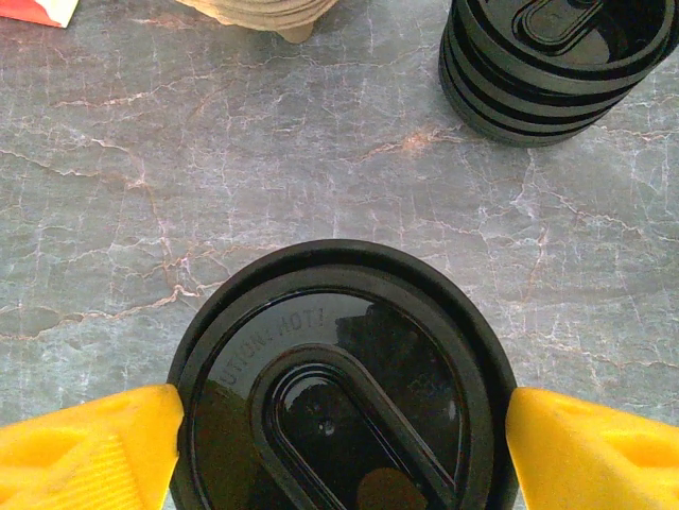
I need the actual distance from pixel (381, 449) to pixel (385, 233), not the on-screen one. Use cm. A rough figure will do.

14 cm.

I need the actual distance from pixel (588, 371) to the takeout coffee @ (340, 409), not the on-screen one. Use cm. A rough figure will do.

17 cm.

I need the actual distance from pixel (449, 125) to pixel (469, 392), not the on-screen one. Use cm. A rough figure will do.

17 cm.

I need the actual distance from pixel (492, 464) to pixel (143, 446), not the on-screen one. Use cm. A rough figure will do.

7 cm.

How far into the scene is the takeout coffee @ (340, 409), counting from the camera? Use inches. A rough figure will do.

4 in.

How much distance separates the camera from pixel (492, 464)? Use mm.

90 mm.

